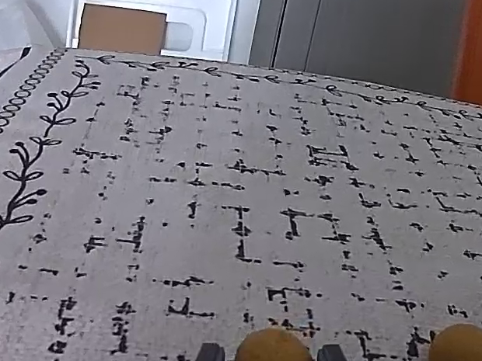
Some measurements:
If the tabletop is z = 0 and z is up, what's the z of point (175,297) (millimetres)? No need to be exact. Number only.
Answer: 0
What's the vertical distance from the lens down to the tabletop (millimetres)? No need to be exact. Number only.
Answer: 145
